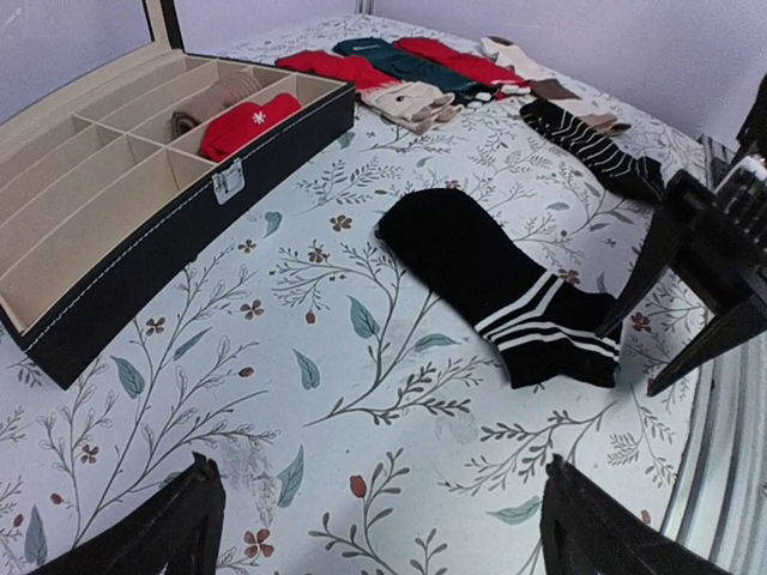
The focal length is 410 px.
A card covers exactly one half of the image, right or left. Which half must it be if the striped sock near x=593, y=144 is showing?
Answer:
Left
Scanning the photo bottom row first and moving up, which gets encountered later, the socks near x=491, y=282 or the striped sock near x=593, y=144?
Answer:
The striped sock
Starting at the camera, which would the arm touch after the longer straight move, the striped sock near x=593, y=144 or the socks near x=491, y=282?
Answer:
The striped sock
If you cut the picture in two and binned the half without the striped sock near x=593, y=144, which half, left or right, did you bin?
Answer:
Left
